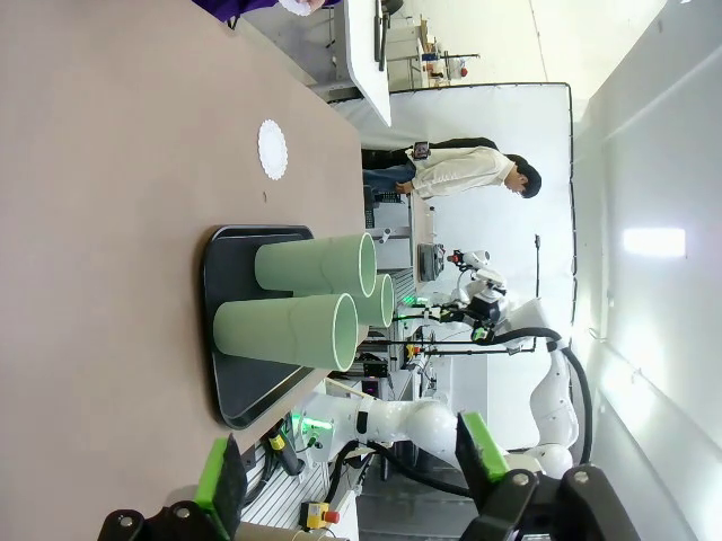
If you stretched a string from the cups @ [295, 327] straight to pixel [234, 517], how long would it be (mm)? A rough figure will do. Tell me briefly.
The estimated distance from pixel [234, 517] to the cups @ [295, 327] is 321mm.
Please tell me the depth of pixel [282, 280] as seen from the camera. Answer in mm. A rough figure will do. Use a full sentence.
From the look of it, pixel [282, 280] is 545mm from the camera.
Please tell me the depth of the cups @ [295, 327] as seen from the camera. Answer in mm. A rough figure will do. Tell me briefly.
The cups @ [295, 327] sit 417mm from the camera.
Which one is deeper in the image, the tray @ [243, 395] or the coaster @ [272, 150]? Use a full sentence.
Of the coaster @ [272, 150] and the tray @ [243, 395], the more distant from the viewpoint is the coaster.
